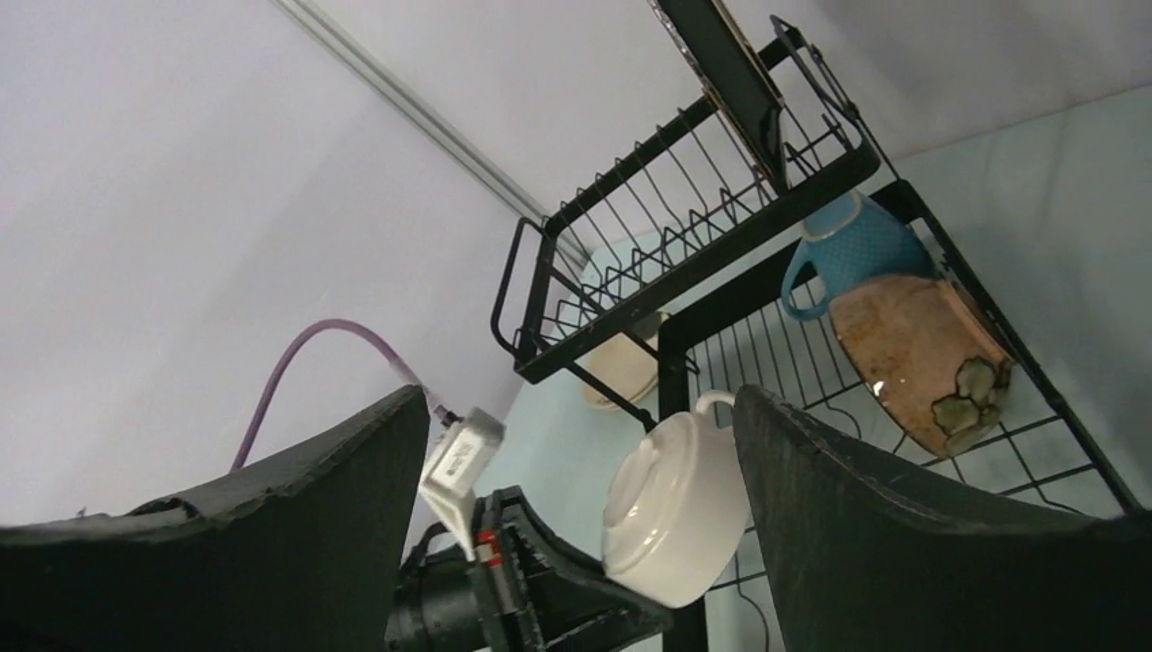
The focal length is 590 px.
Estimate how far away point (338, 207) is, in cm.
86.1
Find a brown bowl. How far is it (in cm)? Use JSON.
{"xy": [929, 359], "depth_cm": 34.2}
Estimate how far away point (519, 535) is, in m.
0.329
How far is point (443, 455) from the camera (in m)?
0.315
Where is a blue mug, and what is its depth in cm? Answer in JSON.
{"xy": [857, 245], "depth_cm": 44.3}
